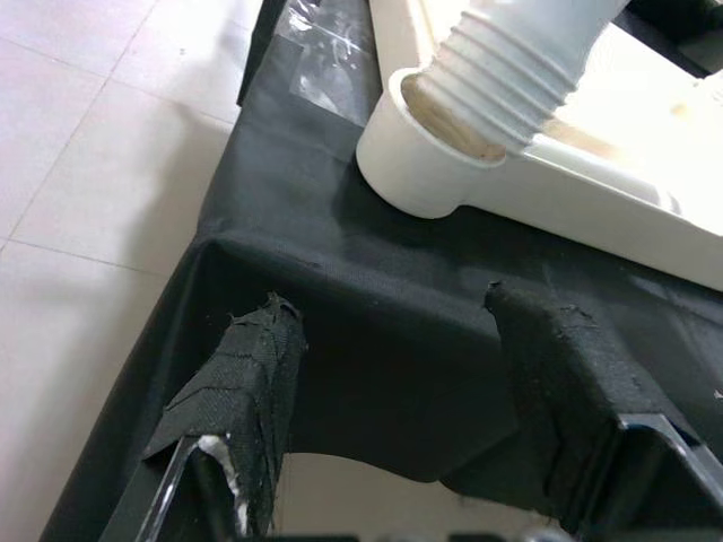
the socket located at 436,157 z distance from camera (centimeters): 17.8
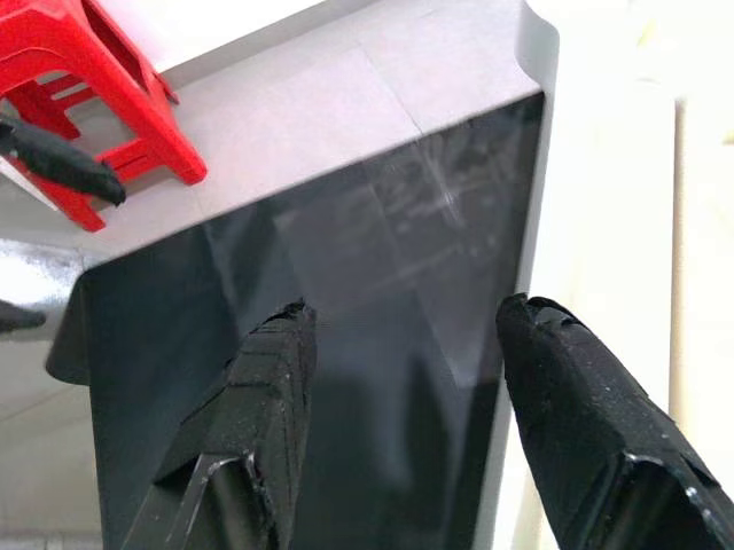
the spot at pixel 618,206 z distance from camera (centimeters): 18.3
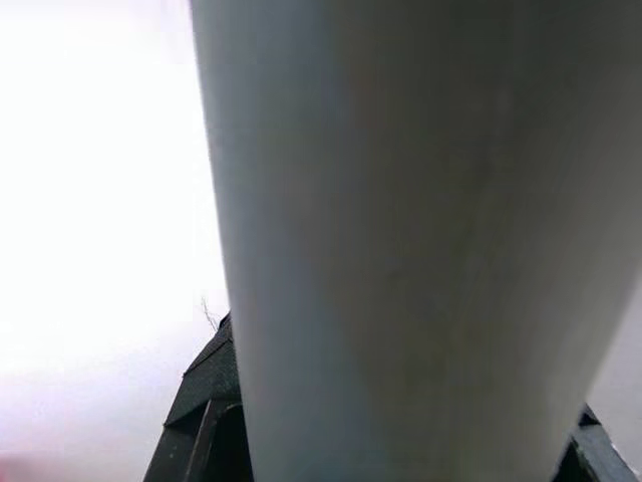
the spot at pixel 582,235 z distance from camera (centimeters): 9.1
